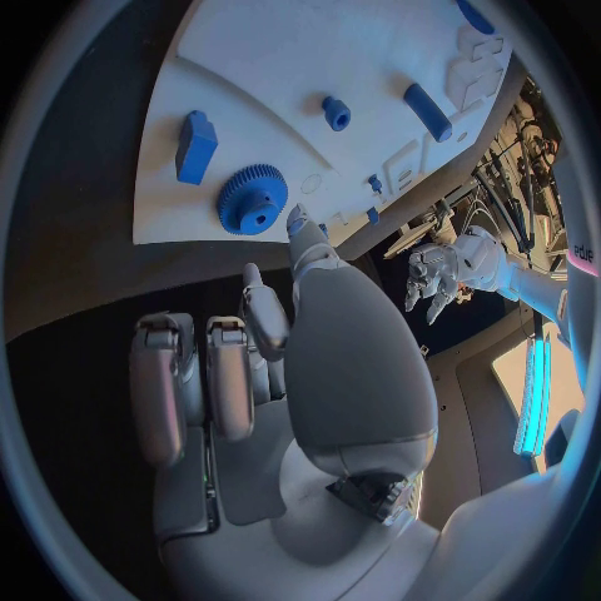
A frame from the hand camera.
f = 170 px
How far back from the lens is the surface at column 398, row 188 (centimeters)? Leave out the unit. 23.3
the depth at the block @ column 194, row 144 (centimeters)? Leave out the unit. 5.0
depth from camera for the surface at column 337, row 115
(in centimeters) Leave out the unit. 6.6
Locate the gear with one point. column 254, row 200
